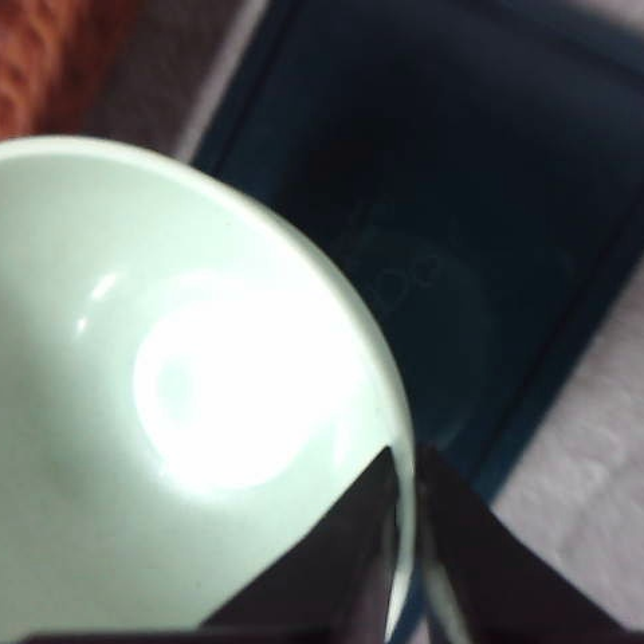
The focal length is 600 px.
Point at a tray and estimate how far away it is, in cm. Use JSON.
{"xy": [502, 216], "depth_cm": 21.1}
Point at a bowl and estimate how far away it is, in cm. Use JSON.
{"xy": [141, 404], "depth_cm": 16.9}
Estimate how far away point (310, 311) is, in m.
0.150
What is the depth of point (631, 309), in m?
0.208
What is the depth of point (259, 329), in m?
0.159
